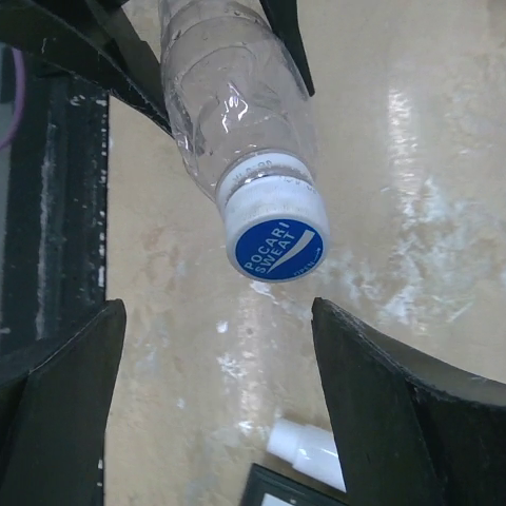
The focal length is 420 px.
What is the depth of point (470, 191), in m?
0.29
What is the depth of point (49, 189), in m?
0.40
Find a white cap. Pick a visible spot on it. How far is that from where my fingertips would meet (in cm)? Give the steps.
Where the fingertips would meet: pixel (216, 309), depth: about 14.9 cm
White cap: pixel (276, 224), depth: about 10.9 cm
Ahead = object depth - fingertip depth = 10.9 - 14.9 = -4.0 cm
Right of the fingertips: about 1.6 cm
Down from the fingertips: about -2.7 cm
Total distance = sqrt(ahead^2 + right^2 + down^2) = sqrt((-4.0)^2 + 1.6^2 + (-2.7)^2) = 5.1 cm
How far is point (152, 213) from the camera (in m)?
0.36
